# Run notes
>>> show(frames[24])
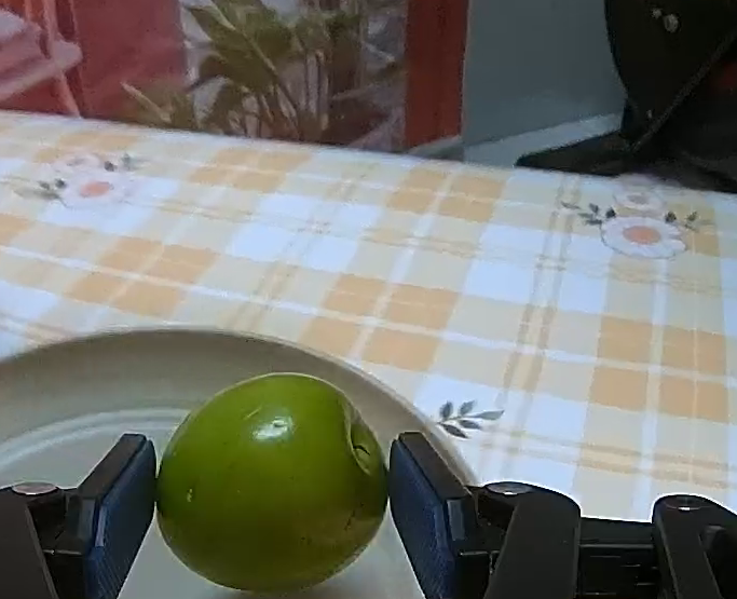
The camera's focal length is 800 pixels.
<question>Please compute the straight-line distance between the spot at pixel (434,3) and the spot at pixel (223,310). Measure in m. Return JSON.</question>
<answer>{"estimate_m": 0.738}</answer>
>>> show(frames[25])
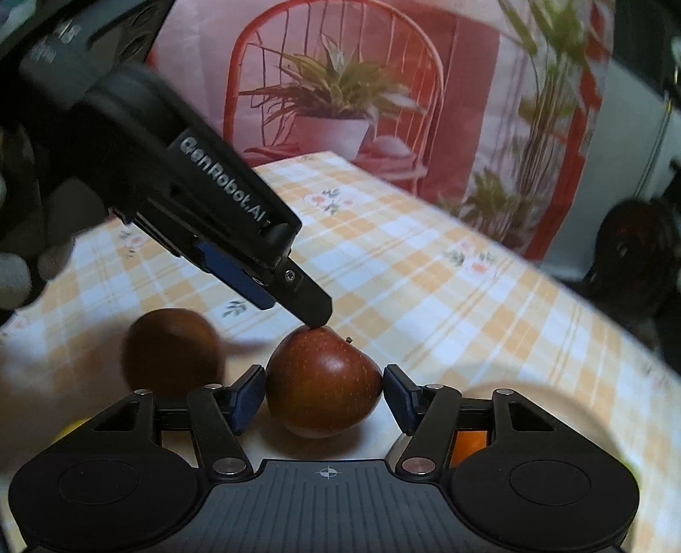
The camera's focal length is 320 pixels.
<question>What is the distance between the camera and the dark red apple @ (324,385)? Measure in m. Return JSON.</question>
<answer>{"estimate_m": 0.118}</answer>
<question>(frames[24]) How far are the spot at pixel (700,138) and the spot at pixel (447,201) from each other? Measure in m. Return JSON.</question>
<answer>{"estimate_m": 1.031}</answer>
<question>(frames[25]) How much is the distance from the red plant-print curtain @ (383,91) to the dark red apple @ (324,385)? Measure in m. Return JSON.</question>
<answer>{"estimate_m": 0.570}</answer>
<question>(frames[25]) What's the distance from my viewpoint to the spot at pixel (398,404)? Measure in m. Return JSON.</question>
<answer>{"estimate_m": 0.108}</answer>
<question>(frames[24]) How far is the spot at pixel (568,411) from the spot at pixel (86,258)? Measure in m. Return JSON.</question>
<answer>{"estimate_m": 0.213}</answer>
